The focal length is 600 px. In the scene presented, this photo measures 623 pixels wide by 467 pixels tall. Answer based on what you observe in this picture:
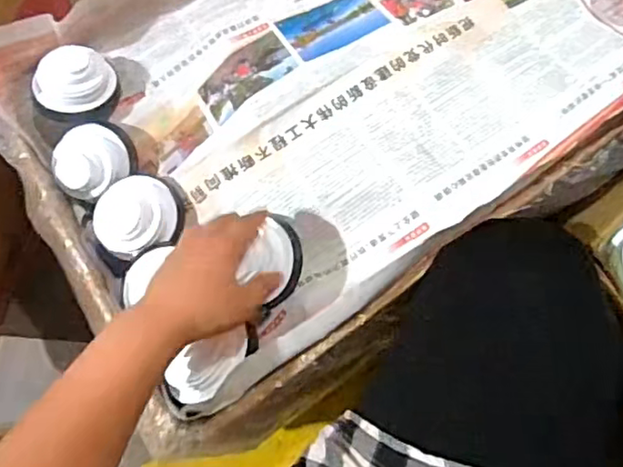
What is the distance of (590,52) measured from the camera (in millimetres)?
627

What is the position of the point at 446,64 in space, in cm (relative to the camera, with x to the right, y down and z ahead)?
(14.7, -18.6, 62.5)

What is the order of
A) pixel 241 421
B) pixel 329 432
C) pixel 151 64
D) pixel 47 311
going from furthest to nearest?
pixel 47 311
pixel 151 64
pixel 241 421
pixel 329 432

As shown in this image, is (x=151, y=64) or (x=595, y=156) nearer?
(x=595, y=156)

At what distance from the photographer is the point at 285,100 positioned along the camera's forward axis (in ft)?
2.054

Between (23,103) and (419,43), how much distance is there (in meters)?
0.429

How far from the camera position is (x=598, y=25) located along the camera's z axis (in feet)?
2.084

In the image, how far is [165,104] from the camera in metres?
0.652

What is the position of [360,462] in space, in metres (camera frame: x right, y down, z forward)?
(0.035, 0.152, 0.445)

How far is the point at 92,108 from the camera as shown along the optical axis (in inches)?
24.81

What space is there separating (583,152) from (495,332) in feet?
0.662

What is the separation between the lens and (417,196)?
1.939 ft

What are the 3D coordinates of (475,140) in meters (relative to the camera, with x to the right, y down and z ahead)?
(0.169, -0.099, 0.604)

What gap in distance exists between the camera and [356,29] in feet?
2.139

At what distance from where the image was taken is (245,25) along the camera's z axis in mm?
658

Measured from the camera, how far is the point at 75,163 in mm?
605

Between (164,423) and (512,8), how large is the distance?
1.799 ft

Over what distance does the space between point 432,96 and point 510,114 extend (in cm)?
8.3

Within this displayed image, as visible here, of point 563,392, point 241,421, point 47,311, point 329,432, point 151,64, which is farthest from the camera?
point 47,311

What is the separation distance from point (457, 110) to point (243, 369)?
1.086 feet

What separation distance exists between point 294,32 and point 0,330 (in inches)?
23.03

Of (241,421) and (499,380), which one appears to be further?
(499,380)

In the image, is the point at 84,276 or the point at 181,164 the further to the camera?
the point at 181,164
